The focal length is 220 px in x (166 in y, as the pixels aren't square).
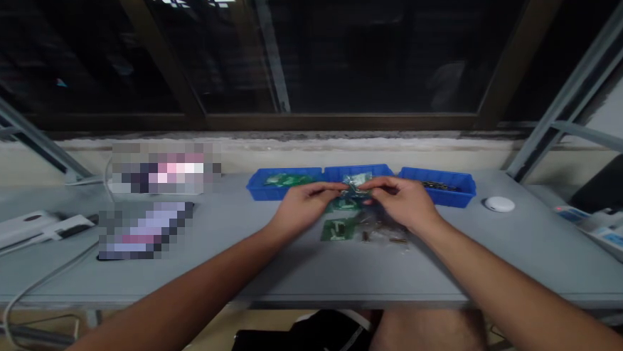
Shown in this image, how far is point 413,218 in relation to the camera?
29.0 centimetres

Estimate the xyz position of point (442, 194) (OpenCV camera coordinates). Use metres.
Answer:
(0.252, 0.047, 0.394)

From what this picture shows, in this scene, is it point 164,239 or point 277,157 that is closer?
point 164,239

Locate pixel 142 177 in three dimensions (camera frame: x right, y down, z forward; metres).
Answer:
(-0.344, 0.009, 0.530)

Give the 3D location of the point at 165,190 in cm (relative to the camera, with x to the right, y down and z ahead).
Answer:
(-31.1, 4.6, 54.4)

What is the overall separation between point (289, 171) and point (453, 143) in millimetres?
427

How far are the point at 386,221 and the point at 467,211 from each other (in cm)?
16.7

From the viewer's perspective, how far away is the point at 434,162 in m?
0.566

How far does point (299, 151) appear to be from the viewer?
0.615 meters

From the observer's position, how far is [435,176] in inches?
18.38

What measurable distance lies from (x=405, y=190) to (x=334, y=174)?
0.725 feet

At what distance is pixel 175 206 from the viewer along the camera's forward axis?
47.3cm

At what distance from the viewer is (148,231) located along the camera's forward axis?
17.08 inches

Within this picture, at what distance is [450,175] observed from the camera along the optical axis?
17.86 inches

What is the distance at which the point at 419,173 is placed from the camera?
477mm

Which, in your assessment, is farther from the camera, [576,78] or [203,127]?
[203,127]

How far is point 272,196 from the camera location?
0.463m

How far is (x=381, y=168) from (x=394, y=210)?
22.0 centimetres

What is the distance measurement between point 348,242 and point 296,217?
0.108 meters

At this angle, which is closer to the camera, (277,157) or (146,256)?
(146,256)

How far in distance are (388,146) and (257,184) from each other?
0.343 metres
